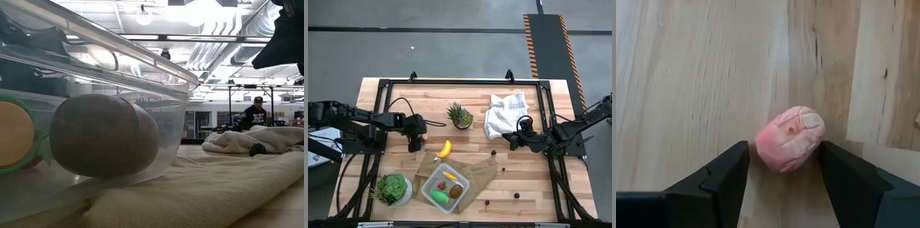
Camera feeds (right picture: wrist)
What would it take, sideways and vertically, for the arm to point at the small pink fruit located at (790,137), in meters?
Right: 0.000 meters / up: 0.013 meters
